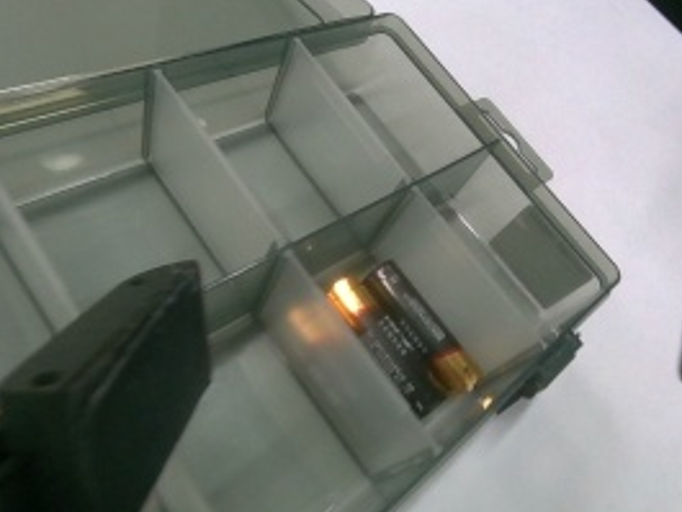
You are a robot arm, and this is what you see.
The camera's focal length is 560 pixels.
**How far is the battery at (413, 335) away from the spot at (559, 433)? Give it in centimeters.**
6.8 cm.

**What's the distance to the battery at (413, 335) from the camera position? Give it in centimeters.**
18.1 cm.

**Which is further off, the spot at (348, 88) or the spot at (559, 433)?**
The spot at (348, 88).

